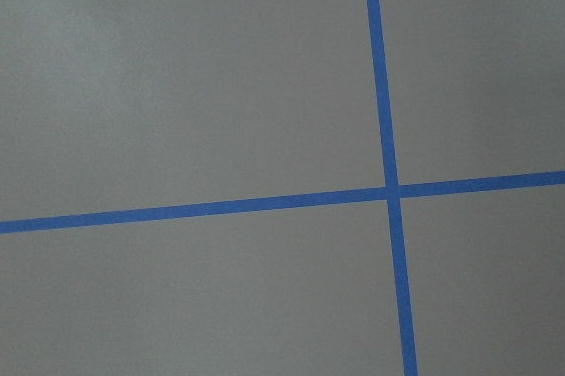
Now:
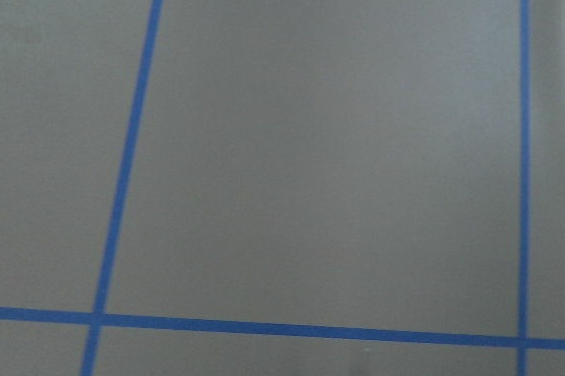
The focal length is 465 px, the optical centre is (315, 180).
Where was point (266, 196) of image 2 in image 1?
[544, 25]
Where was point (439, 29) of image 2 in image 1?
out of view
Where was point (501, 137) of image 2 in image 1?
out of view
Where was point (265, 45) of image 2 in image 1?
out of view
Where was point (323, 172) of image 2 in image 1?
out of view
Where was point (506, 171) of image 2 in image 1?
out of view
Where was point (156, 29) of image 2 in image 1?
out of view
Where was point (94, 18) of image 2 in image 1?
out of view
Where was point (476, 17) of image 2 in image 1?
out of view
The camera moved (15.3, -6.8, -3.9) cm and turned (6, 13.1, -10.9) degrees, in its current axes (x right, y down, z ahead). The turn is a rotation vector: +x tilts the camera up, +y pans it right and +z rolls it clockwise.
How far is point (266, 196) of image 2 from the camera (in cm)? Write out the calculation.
In image 1: (544, 25)
Lens distortion: small
Without the rotation = (544, 25) rotated by (-6, -13.1, 10.9) degrees = (438, 119)
Parallax in x = 438 − 266 = 172 px
Pixels from centre = 438 − 315 = 123 px
Depth = (focal length × move right − pixels from centre × move ahead) / parallax = (465 × 15.3 − 123 × (-3.9)) / 172 = (7114.5 − (-479.7)) / 172 = 7594.2 / 172 = 44.2 cm
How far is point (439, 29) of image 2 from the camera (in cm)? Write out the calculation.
In image 1: out of view, so can't triangulate
Depth ≈ 50.4 cm
